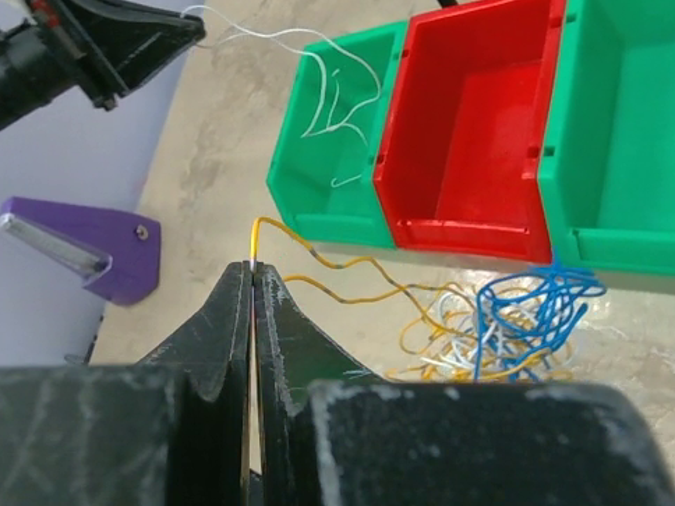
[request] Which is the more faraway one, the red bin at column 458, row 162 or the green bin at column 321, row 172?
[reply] green bin
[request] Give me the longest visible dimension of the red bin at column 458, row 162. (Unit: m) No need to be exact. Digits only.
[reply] 0.18
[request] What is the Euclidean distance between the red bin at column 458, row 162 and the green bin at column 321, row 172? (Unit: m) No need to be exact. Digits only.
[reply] 0.13
